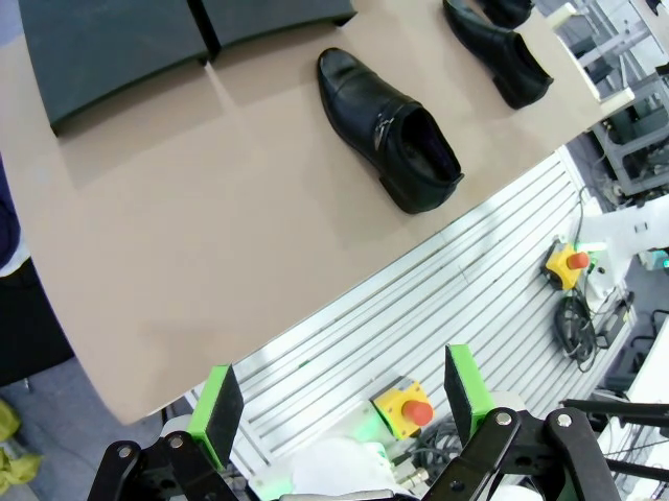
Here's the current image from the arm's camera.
Prompt: what's the real distance the stand at [115, 43] to the point at [517, 102]
(in inches)
Response: 26.1

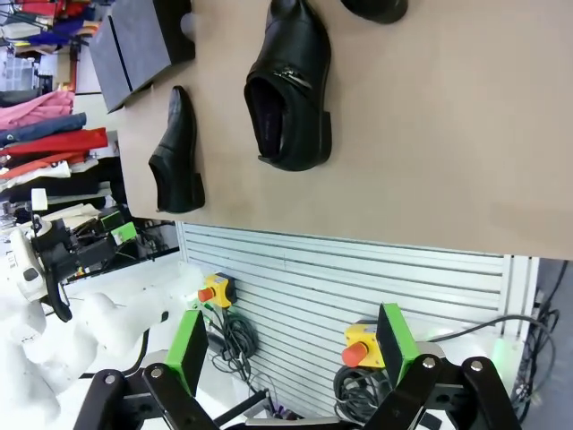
Prompt: what's the real distance the point at [277, 264] to the stand at [135, 39]
(in inches)
Response: 25.2

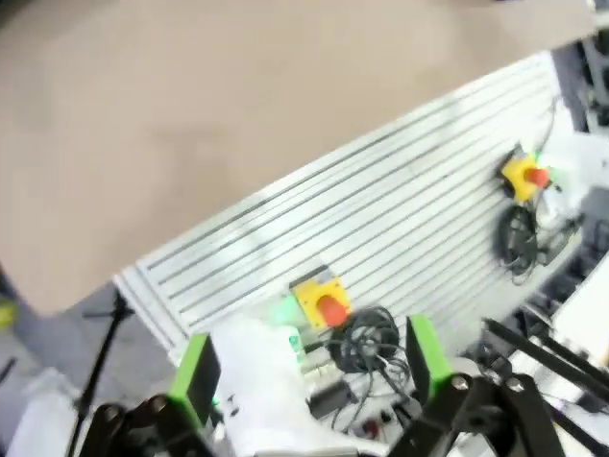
Prompt: what's the real distance the slatted plate at [381, 219] to the point at [263, 21]
(in inches)
Response: 15.3

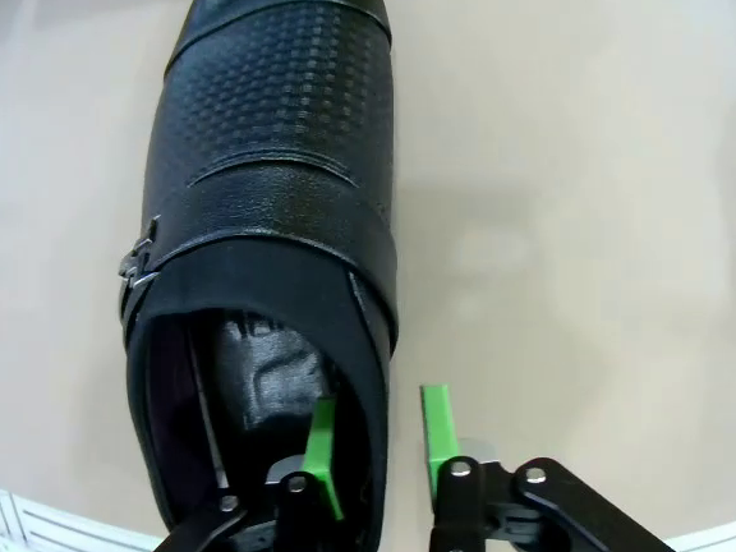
Prompt: what's the real distance the black buckled shoe at [267, 191] to the point at [607, 432]
(in inches)
Response: 7.4

